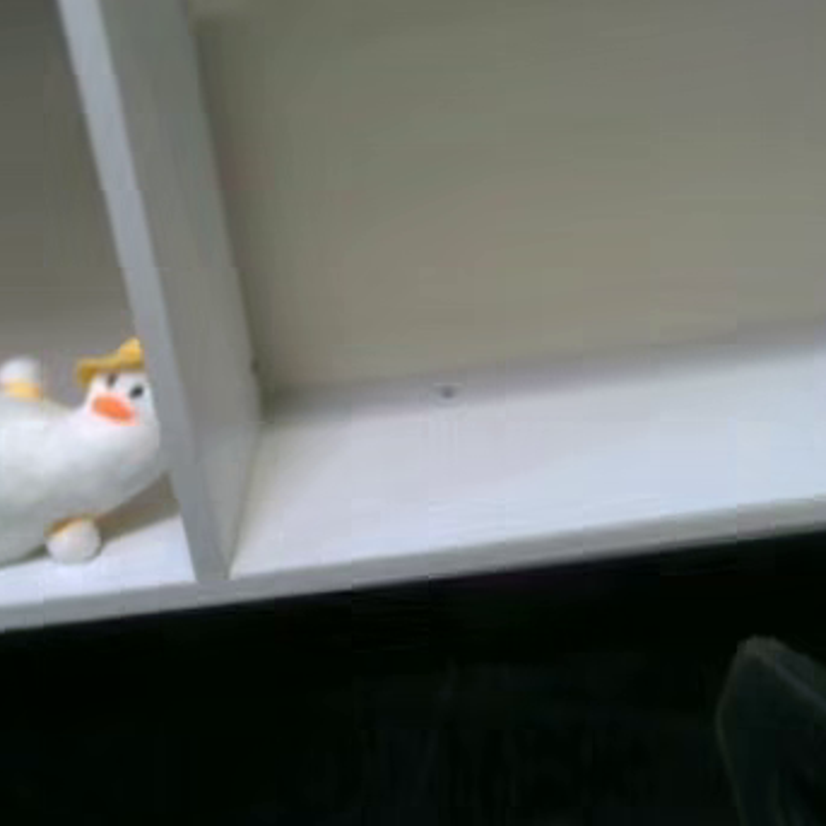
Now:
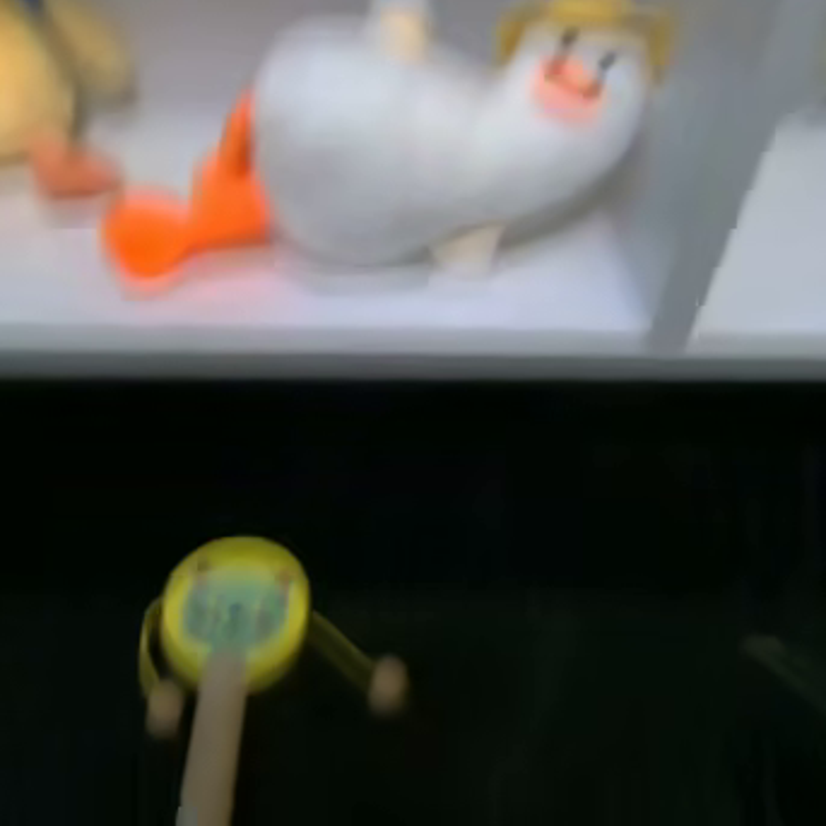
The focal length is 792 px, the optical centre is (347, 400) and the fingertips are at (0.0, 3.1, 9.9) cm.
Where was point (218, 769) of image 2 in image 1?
out of view
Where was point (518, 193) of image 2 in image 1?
[82, 492]
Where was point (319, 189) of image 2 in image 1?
out of view
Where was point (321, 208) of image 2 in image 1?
out of view
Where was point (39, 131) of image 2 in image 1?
out of view
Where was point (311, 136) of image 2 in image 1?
out of view
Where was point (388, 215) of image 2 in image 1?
out of view
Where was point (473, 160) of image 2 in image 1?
[41, 471]
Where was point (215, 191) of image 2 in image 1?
out of view
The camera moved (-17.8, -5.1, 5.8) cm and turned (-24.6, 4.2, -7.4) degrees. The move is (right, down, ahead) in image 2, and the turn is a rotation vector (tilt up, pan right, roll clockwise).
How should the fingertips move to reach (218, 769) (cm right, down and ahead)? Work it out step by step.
Match in image 1: out of view, so can't triangulate
Depth by eye: about 22.1 cm
Right of the camera = (x - centre x) * depth / focal length = (218 - 347) * 22.1 / 792 = -3.6 cm
Down from the camera = (y - centre y) * depth / focal length = (769 - 400) * 22.1 / 792 = 10.3 cm
From the fingertips = (right, down, depth) - fingertips = (-3.6, 10.3, 22.1) - (0.0, 3.1, 9.9) = (-3.6, 7.2, 12.2) cm
If I closed now, would that point be between the fingertips? no
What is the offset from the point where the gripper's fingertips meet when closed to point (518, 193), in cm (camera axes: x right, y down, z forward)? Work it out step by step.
Match in image 1: (82, 492)
Lens distortion: small
With the camera's turn undone = (82, 492) rotated by (24.6, -4.2, 7.4) degrees = (11, 98)
Disparity in x = 11 - 518 = -507 px
Pixels from centre = 11 - 347 = -336 px
Depth = (focal length * move right - pixels from centre * move ahead) / disparity = (792 * (-17.8) - (-336) * 5.8) / (-507) = (-14097.6 - (-1948.8)) / (-507) = -12148.8 / (-507) = 24.0 cm
Right of the camera = (x - centre x) * depth / focal length = (518 - 347) * 24.0 / 792 = 5.2 cm
Down from the camera = (y - centre y) * depth / focal length = (193 - 400) * 24.0 / 792 = -6.3 cm
From the fingertips = (right, down, depth) - fingertips = (5.2, -6.3, 24.0) - (0.0, 3.1, 9.9) = (5.2, -9.4, 14.1) cm
If I closed now, would that point be between the fingertips? no
